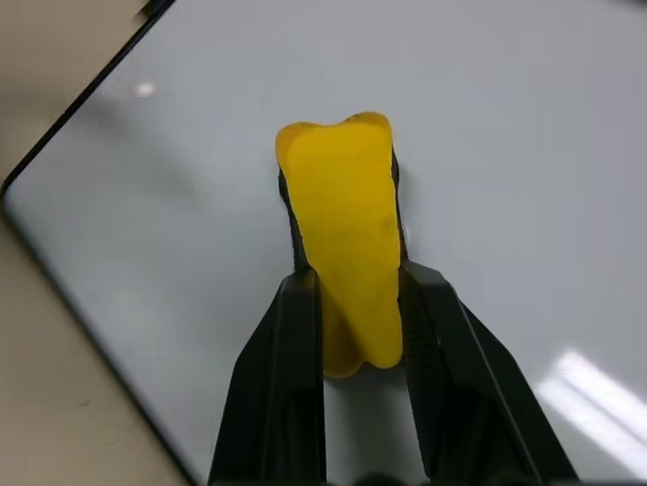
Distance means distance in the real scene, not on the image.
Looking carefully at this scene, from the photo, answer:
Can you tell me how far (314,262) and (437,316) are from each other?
3.8 centimetres

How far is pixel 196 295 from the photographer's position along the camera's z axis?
140 millimetres

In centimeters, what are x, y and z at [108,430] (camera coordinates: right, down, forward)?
(-7.0, 6.3, 13.3)

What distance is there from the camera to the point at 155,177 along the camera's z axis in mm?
157

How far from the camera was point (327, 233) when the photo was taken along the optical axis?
105 mm

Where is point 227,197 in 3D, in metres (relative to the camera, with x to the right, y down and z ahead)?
(-0.033, -0.016, 0.147)

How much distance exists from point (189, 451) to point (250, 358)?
7.8cm

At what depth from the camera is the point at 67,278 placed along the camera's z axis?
0.503 feet

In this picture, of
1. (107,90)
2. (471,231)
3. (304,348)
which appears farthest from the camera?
(107,90)

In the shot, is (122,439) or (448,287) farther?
(122,439)

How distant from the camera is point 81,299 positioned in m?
0.15

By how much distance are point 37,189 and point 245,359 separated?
15.1cm

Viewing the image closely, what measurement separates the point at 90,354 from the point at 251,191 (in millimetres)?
85

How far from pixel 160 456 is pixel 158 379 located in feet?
0.08

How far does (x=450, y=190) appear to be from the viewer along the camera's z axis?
129 millimetres

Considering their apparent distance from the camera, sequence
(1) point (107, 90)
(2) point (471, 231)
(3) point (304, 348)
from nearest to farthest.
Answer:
1. (3) point (304, 348)
2. (2) point (471, 231)
3. (1) point (107, 90)

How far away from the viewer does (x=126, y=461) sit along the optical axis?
0.419 feet

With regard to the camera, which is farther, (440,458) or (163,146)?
(163,146)

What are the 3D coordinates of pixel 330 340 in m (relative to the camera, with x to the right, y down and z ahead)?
(0.003, 0.025, 0.102)

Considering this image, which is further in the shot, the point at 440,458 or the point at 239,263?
the point at 239,263

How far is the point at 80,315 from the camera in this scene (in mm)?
150

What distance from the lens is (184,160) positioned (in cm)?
15.6
